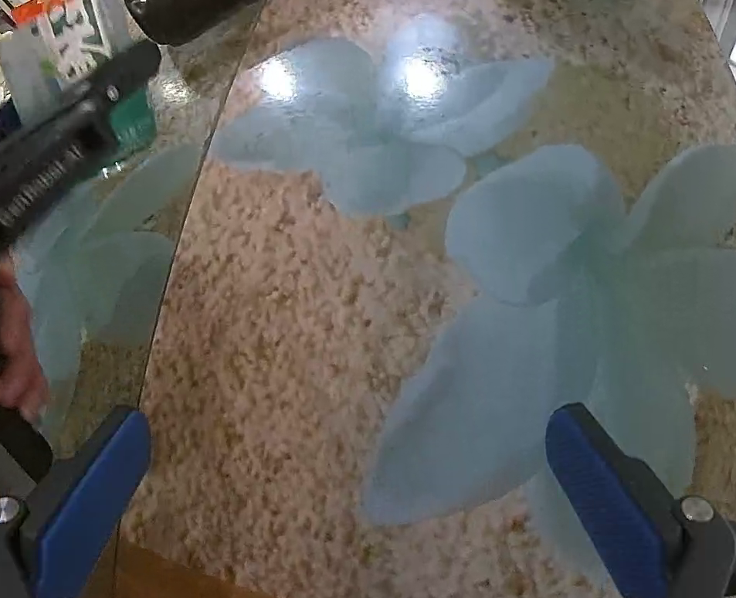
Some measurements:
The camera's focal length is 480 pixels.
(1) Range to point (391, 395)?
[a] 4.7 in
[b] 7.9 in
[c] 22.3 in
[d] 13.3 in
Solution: b
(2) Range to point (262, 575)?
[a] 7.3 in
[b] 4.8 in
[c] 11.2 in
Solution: a
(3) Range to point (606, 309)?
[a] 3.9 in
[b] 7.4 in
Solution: b
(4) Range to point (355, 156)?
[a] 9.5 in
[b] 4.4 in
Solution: a
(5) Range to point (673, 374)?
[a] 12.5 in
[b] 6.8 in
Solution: b
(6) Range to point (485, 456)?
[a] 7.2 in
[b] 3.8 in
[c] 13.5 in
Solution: a
